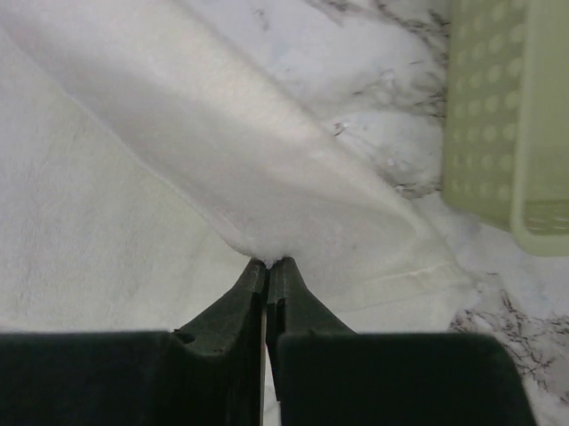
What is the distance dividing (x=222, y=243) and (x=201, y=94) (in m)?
0.092

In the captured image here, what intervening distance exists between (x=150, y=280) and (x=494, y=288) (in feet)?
0.787

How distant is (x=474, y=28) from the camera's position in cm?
21.0

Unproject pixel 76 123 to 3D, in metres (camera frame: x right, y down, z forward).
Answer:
(-0.122, -0.052, 0.225)

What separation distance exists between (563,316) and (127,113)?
1.103 ft

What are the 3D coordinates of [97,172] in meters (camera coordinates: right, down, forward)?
(-0.112, -0.024, 0.231)

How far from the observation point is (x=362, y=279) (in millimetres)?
257

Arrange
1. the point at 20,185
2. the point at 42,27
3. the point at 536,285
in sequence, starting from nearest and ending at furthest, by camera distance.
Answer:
the point at 42,27 < the point at 20,185 < the point at 536,285

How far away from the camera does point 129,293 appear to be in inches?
9.66

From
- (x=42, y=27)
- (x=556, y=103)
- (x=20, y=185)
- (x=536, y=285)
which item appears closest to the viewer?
(x=42, y=27)

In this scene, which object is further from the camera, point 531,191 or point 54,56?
point 531,191

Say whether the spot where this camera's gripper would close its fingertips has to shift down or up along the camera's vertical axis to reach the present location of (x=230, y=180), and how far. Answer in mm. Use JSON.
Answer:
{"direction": "up", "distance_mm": 38}

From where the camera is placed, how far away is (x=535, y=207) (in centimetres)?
24.3

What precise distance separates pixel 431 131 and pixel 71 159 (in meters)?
0.224

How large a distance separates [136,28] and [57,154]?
0.285 ft

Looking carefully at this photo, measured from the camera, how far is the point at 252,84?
225 mm

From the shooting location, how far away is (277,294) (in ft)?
0.333

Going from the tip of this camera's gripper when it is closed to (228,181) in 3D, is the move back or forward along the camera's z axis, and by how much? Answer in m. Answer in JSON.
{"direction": "forward", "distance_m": 0.076}

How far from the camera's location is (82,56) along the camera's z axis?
0.674 ft

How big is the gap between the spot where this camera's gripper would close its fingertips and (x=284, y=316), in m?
0.063

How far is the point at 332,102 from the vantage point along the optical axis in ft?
0.787

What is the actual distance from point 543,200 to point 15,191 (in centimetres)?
34.1

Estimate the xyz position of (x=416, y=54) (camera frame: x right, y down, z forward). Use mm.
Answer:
(83, -100, 241)

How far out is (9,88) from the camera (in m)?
0.218

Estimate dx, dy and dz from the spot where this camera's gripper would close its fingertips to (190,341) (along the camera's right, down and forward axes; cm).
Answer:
(-1.3, 0.4, -7.9)

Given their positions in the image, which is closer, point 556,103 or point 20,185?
point 20,185

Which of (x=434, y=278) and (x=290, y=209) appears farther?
(x=434, y=278)
